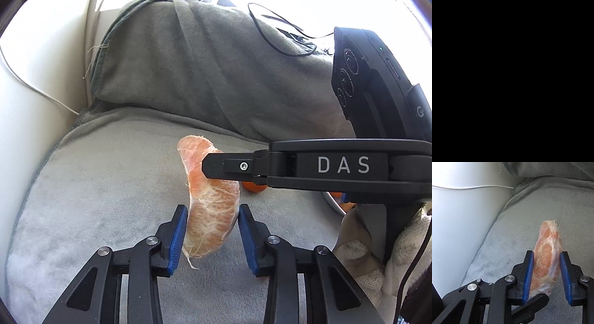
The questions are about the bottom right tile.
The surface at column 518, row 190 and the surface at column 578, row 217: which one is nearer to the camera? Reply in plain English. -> Depth-wise, of the surface at column 518, row 190 and the surface at column 578, row 217, the nearer is the surface at column 578, row 217.
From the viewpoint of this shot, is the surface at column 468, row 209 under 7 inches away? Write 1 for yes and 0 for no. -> 0
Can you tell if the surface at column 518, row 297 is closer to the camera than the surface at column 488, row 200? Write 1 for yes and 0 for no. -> 1
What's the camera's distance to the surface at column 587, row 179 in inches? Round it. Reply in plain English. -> The photo places the surface at column 587, row 179 at a depth of 6 inches.
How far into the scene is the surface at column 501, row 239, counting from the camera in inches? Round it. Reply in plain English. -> From the viewpoint of this photo, the surface at column 501, row 239 is 11 inches away.
